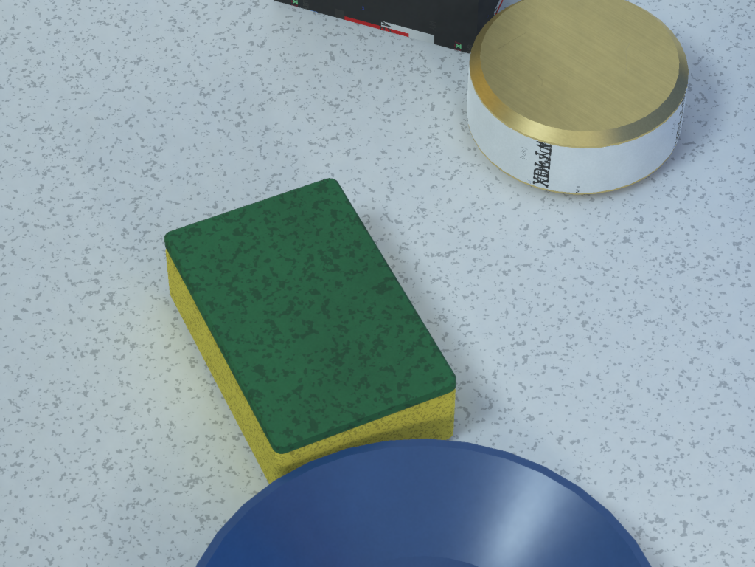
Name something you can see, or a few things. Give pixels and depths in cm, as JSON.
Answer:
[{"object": "sponge", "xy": [307, 329], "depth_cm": 82.1}]

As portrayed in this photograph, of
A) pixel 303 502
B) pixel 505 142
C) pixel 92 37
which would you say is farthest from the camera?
pixel 92 37

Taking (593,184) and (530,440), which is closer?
(530,440)

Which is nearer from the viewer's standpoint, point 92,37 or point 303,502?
point 303,502

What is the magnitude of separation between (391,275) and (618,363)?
9.1cm

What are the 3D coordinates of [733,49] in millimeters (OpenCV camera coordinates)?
(146, -96, 960)

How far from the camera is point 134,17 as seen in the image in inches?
38.20

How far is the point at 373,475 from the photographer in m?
0.800

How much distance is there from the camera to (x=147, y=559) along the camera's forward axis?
801 mm

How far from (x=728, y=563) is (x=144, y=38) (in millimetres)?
333

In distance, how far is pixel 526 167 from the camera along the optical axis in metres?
0.900

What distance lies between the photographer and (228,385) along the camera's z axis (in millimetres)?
827

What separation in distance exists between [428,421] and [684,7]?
0.252 metres

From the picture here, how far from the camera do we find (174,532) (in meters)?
0.808

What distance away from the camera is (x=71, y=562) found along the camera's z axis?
79.9 centimetres

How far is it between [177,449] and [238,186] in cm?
12.7

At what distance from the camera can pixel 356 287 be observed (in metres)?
0.834

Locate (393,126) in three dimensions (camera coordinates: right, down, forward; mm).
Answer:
(6, -62, 931)
